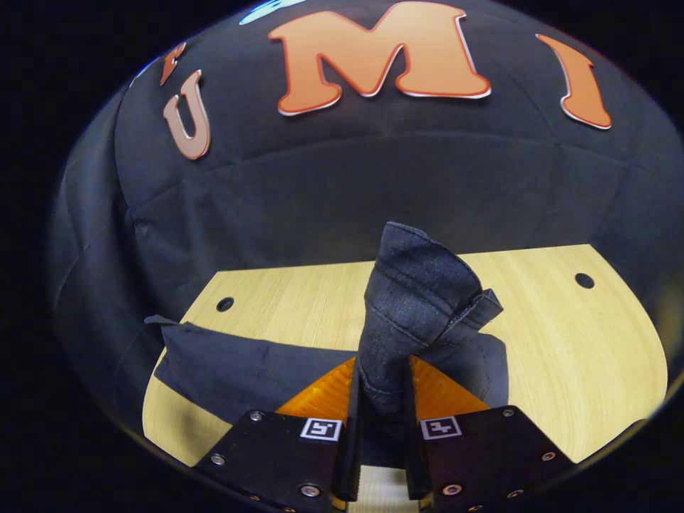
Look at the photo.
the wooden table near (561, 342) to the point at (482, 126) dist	45 cm
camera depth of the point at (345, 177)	42 cm
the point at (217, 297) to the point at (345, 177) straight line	50 cm
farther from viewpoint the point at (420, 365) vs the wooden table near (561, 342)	The wooden table near (561, 342)
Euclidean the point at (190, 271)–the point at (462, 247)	92 cm
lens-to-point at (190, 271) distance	75 cm
